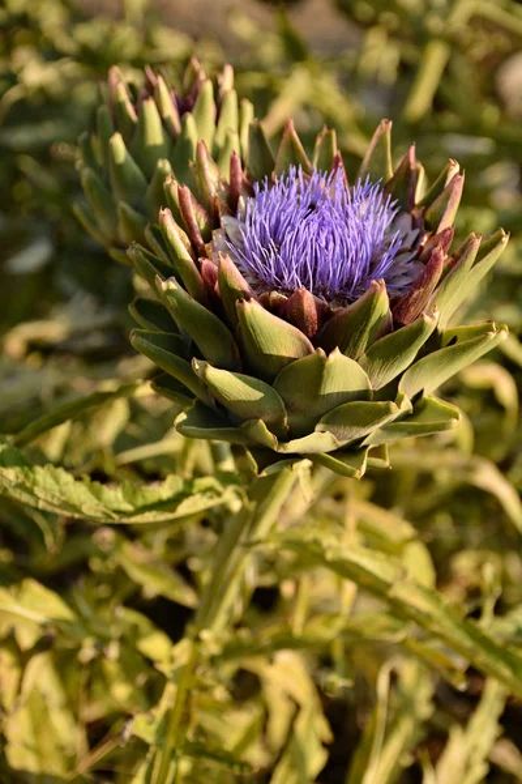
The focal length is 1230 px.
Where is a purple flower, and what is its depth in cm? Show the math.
Position in the image: (320, 237)
Edges: (227, 230), (402, 245)
Size in pixels = √((402 − 227)² + (245 − 230)²) = 176 px
True size ≈ 5.8 cm
Depth = focal length × true size / size in pixels = 1230 × 5.8 / 176 = 40.5 cm
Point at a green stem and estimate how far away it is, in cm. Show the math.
Position in the image: (222, 596)
Edges: (154, 782), (285, 468)
Size in pixels = √((285 − 154)² + (782 − 468)²) = 340 px
True size ≈ 13.0 cm
Depth = focal length × true size / size in pixels = 1230 × 13.0 / 340 = 47.0 cm
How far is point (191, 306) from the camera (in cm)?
38.3
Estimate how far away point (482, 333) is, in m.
0.387
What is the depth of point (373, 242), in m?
0.407
